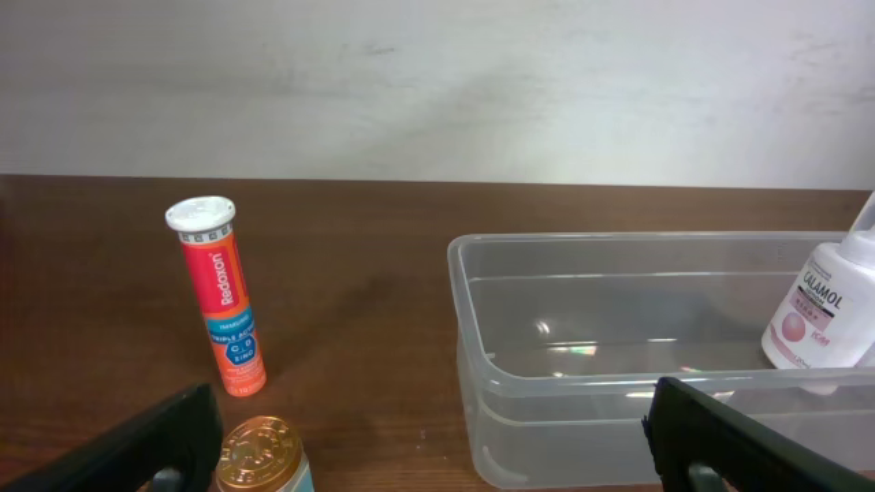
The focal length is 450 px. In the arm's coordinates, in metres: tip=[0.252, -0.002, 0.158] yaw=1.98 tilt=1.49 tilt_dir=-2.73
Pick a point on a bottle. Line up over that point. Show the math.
Bottle: at (818, 335)
Going straight down, the gripper lands: below the image
Gap right in the image ≈ 0.260 m
Gap up in the image ≈ 0.160 m
Image right, in the arm's axes = (cos(yaw), sin(yaw)) = (cos(1.98), sin(1.98)) = (-0.398, 0.917)
Image up, in the arm's axes = (-sin(yaw), cos(yaw)) = (-0.917, -0.398)
Move = gap right · image right + gap up · image up = 0.260 · (-0.398, 0.917) + 0.160 · (-0.917, -0.398) = (-0.250, 0.175) m
Goal = tip + move = (0.252, -0.002) + (-0.250, 0.175) = (0.002, 0.173) m
Length of the move = √((-0.250)² + 0.175²) = 0.305 m
Lined up to begin with (within 0.02 m)? 0.305 ≥ 0.02, so no
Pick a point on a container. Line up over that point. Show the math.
Container: at (596, 313)
Going straight down, the gripper lands: below the image
Gap right in the image ≈ 0.127 m
Gap up in the image ≈ 0.203 m
Image right, in the arm's axes = (cos(yaw), sin(yaw)) = (cos(1.98), sin(1.98)) = (-0.398, 0.917)
Image up, in the arm's axes = (-sin(yaw), cos(yaw)) = (-0.917, -0.398)
Move = gap right · image right + gap up · image up = 0.127 · (-0.398, 0.917) + 0.203 · (-0.917, -0.398) = (-0.237, 0.036) m
Goal = tip + move = (0.252, -0.002) + (-0.237, 0.036) = (0.015, 0.034) m
Length of the move = √((-0.237)² + 0.036²) = 0.240 m
Lined up to begin with (within 0.02 m)? 0.240 ≥ 0.02, so no
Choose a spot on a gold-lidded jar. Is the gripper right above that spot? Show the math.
Gold-lidded jar: at (263, 462)
Going straight down, the gripper lands: below the image
Gap right in the image ≈ -0.076 m
Gap up in the image ≈ 0.061 m
Image right, in the arm's axes = (cos(yaw), sin(yaw)) = (cos(1.98), sin(1.98)) = (-0.398, 0.917)
Image up, in the arm's axes = (-sin(yaw), cos(yaw)) = (-0.917, -0.398)
Move = gap right · image right + gap up · image up = -0.076 · (-0.398, 0.917) + 0.061 · (-0.917, -0.398) = (-0.026, -0.094) m
Goal = tip + move = (0.252, -0.002) + (-0.026, -0.094) = (0.226, -0.096) m
Length of the move = √((-0.026)² + (-0.094)²) = 0.098 m
Lined up (within 0.02 m)? 0.098 ≥ 0.02, so no
